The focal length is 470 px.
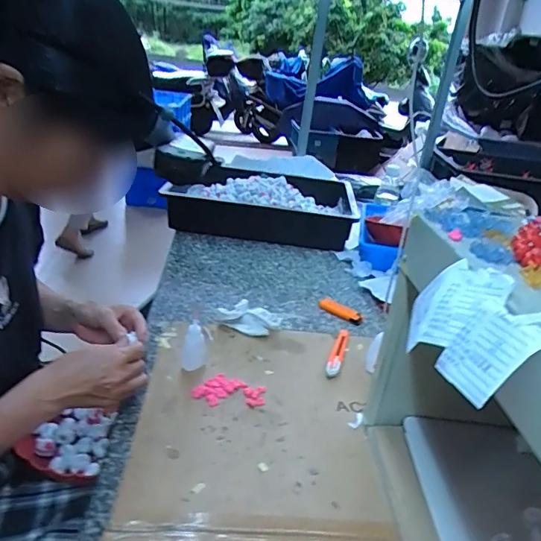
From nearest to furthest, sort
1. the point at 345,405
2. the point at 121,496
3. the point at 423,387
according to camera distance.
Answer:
the point at 121,496 < the point at 423,387 < the point at 345,405

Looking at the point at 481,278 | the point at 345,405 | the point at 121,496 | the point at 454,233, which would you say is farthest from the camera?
the point at 345,405

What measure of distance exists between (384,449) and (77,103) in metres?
0.49

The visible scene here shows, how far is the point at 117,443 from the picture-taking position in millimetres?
520

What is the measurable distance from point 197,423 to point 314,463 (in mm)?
141

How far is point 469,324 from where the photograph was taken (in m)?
0.30

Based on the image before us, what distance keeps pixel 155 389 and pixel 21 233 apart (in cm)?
27.0

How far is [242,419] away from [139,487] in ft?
0.46

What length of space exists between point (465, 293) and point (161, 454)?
354mm

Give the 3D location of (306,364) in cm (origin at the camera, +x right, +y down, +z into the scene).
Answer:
(5.1, 13.3, 66.5)

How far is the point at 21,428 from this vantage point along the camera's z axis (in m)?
0.49

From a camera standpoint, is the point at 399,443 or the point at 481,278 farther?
the point at 399,443

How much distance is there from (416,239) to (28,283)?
548 mm

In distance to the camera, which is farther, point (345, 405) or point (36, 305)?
point (36, 305)

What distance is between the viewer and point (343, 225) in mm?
1085

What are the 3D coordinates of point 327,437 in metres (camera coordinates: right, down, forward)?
(0.067, 0.196, 0.549)

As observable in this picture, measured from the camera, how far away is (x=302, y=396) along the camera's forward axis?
0.60m

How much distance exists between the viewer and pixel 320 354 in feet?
2.25

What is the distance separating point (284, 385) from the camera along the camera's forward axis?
61.9cm

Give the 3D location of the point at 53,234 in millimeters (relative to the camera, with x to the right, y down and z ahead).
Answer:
(-1139, -190, 2452)

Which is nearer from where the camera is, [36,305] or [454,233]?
[454,233]

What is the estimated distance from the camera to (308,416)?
576mm

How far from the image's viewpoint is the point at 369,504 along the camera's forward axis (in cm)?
46.9
